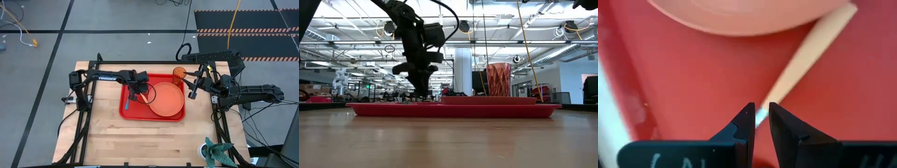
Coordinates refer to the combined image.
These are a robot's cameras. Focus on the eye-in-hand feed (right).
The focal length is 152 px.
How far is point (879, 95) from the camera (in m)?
0.135
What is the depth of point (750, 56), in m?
0.149
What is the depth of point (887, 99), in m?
0.135
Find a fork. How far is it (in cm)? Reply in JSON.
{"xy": [803, 61], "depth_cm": 13.2}
